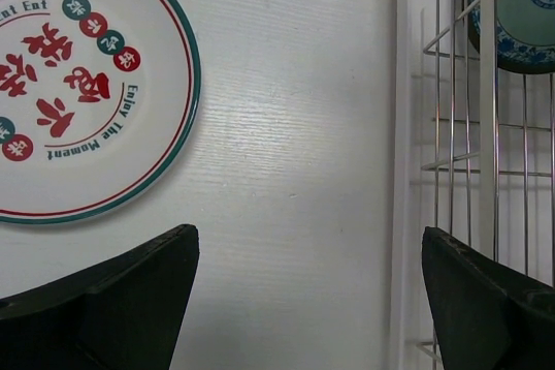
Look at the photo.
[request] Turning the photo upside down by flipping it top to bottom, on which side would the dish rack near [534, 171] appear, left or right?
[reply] right
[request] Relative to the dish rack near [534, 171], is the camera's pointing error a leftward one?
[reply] yes
